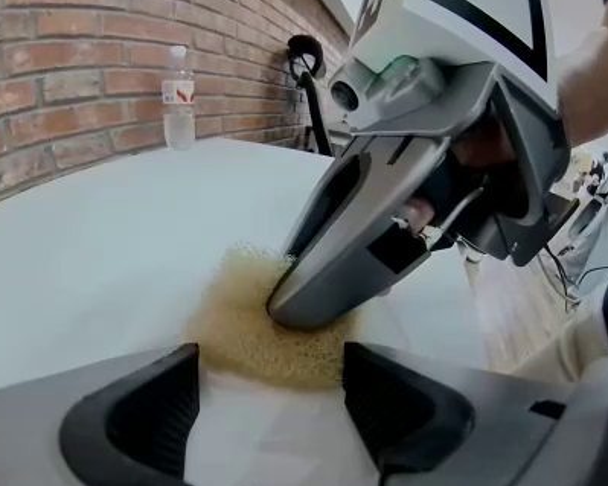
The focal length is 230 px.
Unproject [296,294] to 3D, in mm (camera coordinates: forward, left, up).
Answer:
(115, 4, -26)

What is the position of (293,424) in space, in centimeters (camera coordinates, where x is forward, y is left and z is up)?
(9.0, 0.3, -8.3)

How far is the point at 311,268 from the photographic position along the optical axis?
0.11 m

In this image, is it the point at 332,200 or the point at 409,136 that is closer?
the point at 409,136

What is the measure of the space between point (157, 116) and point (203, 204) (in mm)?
370

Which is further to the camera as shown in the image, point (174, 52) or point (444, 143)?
point (174, 52)

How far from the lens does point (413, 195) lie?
0.325 ft

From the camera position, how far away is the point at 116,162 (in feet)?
1.17

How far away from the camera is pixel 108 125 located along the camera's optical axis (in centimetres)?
32.6

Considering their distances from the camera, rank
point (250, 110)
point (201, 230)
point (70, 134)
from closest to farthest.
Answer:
1. point (201, 230)
2. point (70, 134)
3. point (250, 110)

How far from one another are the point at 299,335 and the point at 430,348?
83 mm

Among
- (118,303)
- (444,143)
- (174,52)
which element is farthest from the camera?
(174,52)

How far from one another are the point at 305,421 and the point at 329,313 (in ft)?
0.18

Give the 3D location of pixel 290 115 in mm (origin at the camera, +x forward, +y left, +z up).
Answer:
(1021, 55, 619)

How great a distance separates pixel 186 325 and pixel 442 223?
0.489ft

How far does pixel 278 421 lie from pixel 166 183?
32.2 cm

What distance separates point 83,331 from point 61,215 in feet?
0.64

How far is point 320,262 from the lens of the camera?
108 millimetres

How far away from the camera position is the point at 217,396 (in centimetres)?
9.4

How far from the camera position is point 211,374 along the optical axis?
0.10m

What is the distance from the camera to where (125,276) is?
141mm

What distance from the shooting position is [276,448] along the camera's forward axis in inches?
3.13

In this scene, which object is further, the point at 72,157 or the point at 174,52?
the point at 174,52
